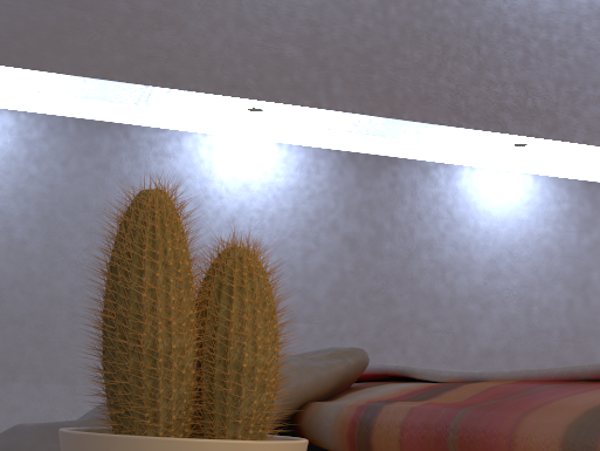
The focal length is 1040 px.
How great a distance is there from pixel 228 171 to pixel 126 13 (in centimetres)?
59

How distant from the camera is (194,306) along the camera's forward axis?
0.59 metres

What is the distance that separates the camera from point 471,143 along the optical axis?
11.9ft

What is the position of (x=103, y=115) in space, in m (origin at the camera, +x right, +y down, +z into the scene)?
(-0.62, -0.34, 3.28)

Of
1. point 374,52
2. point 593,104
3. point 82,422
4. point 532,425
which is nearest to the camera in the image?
point 532,425

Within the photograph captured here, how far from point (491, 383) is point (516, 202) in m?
2.68

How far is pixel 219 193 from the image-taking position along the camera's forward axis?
3.37 m

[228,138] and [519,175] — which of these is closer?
[228,138]

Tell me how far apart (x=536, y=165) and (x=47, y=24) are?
177 centimetres

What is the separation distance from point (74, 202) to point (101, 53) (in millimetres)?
466

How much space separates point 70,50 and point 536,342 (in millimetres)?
1859

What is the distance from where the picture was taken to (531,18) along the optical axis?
11.7ft

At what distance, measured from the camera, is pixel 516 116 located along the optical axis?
3.50 m

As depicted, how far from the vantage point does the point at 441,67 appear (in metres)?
3.44

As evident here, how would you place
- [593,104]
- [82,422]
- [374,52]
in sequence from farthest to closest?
1. [593,104]
2. [374,52]
3. [82,422]

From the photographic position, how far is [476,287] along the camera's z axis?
142 inches

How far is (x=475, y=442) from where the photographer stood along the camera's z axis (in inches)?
35.1

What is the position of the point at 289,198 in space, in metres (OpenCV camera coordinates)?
(-0.03, -0.09, 3.44)

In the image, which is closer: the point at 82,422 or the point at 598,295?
the point at 82,422

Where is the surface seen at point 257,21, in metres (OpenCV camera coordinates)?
(-0.13, -0.63, 3.26)

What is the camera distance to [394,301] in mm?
3507

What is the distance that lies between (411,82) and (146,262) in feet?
9.50

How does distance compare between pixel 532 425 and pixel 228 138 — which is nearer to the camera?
pixel 532 425
